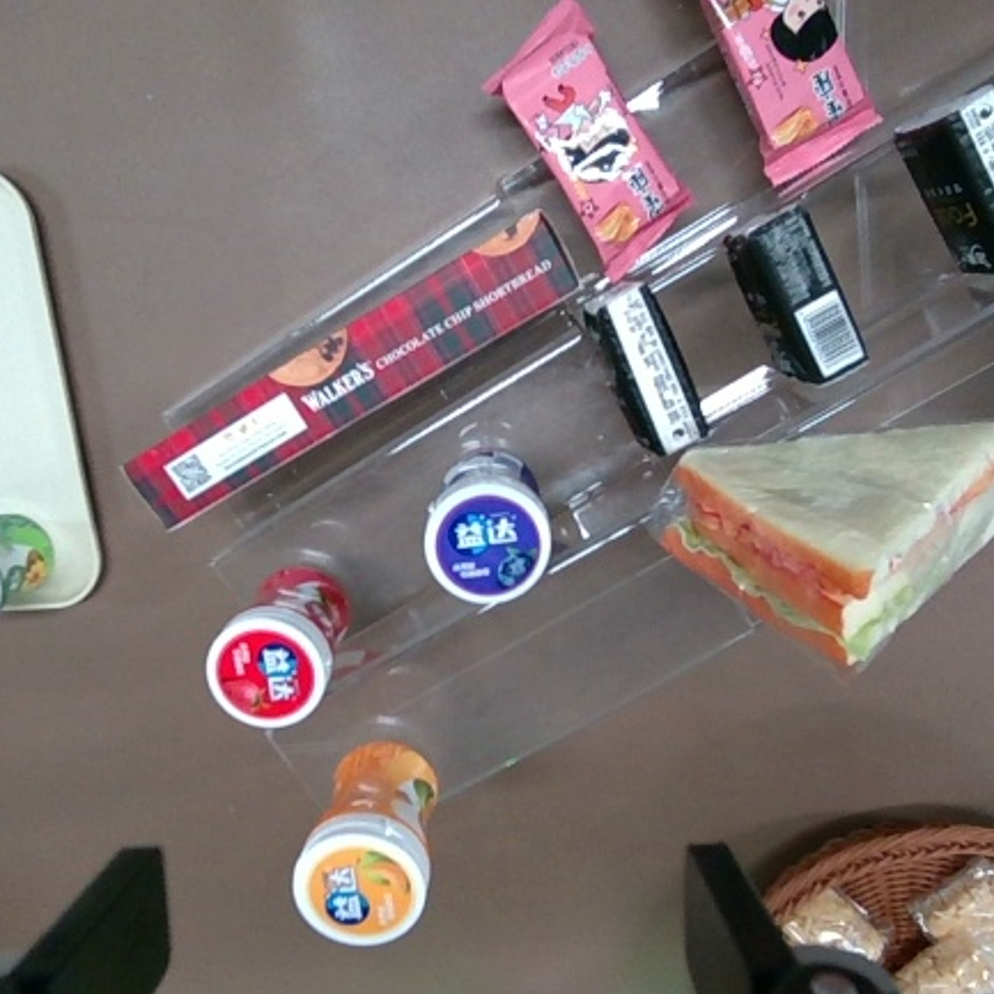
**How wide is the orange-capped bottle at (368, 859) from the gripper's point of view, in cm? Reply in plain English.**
The physical width of the orange-capped bottle at (368, 859) comes out to 5.0cm.

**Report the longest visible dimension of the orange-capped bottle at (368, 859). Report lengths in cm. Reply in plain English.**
The object referred to as the orange-capped bottle at (368, 859) is roughly 9.3cm long.

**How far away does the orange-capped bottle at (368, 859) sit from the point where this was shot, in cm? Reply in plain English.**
From the viewpoint of this photo, the orange-capped bottle at (368, 859) is 35.7cm away.

